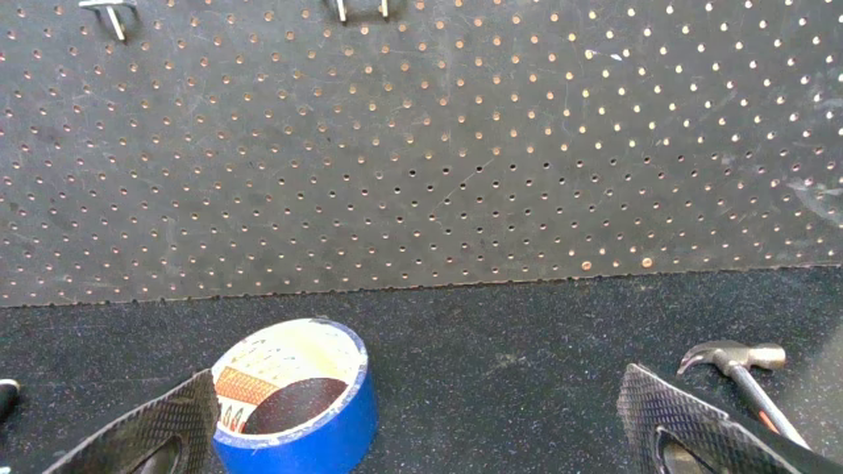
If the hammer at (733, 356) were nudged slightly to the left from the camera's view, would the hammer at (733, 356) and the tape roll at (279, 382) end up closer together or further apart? Closer together
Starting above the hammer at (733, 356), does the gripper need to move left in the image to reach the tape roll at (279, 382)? Yes
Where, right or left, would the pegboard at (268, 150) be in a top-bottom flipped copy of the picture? Left
